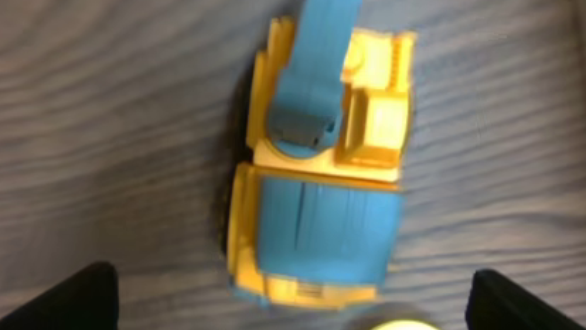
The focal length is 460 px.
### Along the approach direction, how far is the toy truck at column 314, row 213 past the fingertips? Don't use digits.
thirty millimetres

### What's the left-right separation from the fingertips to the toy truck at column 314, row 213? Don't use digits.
right by six millimetres

